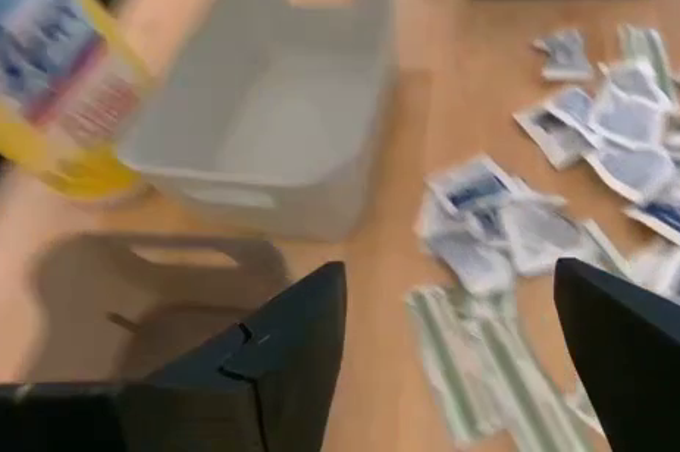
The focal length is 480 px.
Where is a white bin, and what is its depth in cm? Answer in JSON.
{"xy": [250, 138], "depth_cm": 37.3}
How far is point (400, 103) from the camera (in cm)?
37.9
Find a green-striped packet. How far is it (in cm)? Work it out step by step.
Location: (447, 348)
Endpoints: (426, 373), (475, 354)
Apparent span = √((475 − 426)² + (373 − 354)²) = 53 px
Physical span ≈ 3.0 cm
Distance from the camera = focal length × physical span ÷ apparent span = 480 × 3.0 ÷ 53 = 27.2 cm
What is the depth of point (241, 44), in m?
0.388
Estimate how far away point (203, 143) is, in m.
0.349
